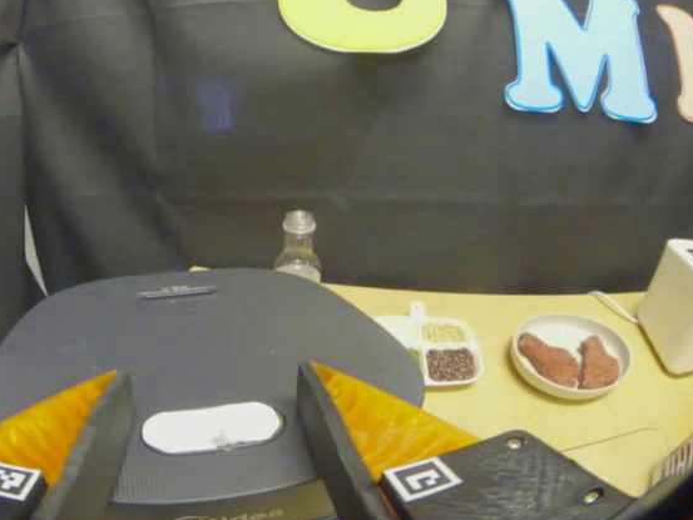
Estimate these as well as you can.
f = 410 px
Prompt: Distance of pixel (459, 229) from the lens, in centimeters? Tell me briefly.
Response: I'd estimate 77.9 centimetres.

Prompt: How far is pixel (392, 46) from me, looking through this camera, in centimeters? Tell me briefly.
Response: The camera is 60.2 centimetres from pixel (392, 46).

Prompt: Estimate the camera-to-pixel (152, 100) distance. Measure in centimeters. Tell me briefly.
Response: Its depth is about 62.4 centimetres.

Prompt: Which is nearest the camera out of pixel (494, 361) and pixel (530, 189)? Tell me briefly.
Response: Pixel (494, 361) is in front.

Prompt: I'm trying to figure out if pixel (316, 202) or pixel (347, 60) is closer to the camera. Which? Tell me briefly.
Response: The nearer one is pixel (347, 60).

